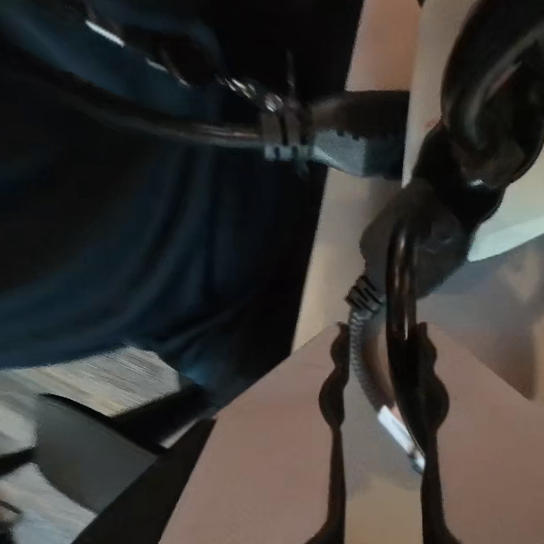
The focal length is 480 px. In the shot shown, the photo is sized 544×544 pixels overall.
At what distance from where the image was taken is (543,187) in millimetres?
131

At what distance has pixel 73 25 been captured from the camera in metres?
0.308

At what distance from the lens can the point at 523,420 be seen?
0.082 m

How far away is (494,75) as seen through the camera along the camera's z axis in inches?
3.58

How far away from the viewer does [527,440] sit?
7.6 centimetres

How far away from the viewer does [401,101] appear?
19.4cm

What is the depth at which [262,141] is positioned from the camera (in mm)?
195

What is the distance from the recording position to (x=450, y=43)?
0.457ft
